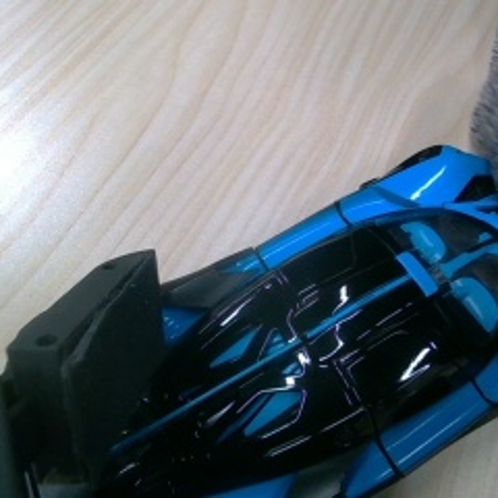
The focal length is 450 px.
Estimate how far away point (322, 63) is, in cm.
18.6
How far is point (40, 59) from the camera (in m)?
0.19
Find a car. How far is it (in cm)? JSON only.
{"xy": [335, 368], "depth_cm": 8.3}
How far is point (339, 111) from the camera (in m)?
0.17
